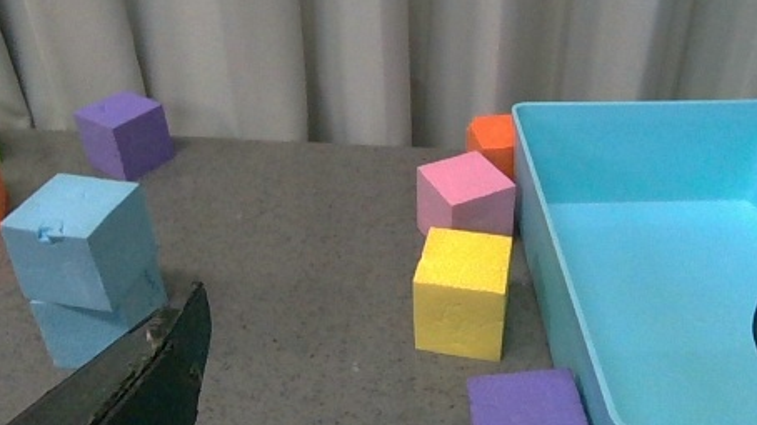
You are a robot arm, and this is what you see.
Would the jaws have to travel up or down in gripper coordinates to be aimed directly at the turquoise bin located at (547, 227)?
Move the gripper down.

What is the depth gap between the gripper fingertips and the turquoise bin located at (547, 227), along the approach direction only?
Estimated 0.256 meters.

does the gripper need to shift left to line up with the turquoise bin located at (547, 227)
nope

